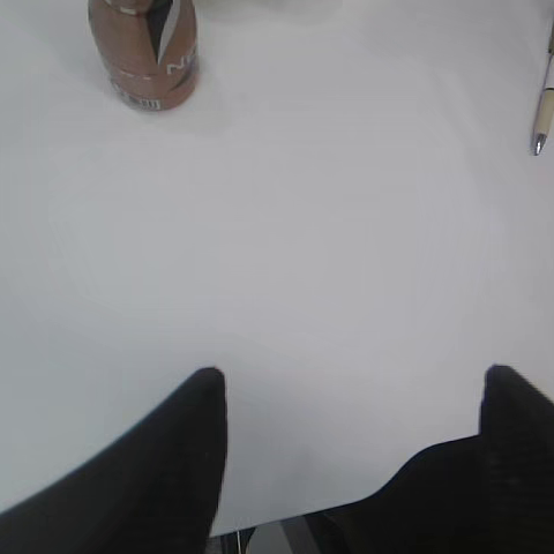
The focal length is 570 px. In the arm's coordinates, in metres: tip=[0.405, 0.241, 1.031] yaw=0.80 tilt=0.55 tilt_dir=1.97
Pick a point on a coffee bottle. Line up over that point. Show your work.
Coffee bottle: pixel (144, 37)
Going straight down, the gripper lands at: (256, 356)
Offset right in the picture ≈ -0.069 m
Offset up in the picture ≈ 0.166 m
Picture right, in the arm's axes = (cos(yaw), sin(yaw)) = (cos(0.80), sin(0.80)) = (0.697, 0.717)
Picture up, in the arm's axes = (-sin(yaw), cos(yaw)) = (-0.717, 0.697)
Move = offset right × picture right + offset up × picture up = -0.069 × (0.697, 0.717) + 0.166 × (-0.717, 0.697) = (-0.167, 0.066) m
Goal = tip + move = (0.405, 0.241) + (-0.167, 0.066) = (0.238, 0.307) m
Distance to move = √((-0.167)² + 0.066²) = 0.180 m
Lined up to begin with (within 0.02 m)? 0.180 ≥ 0.02, so no
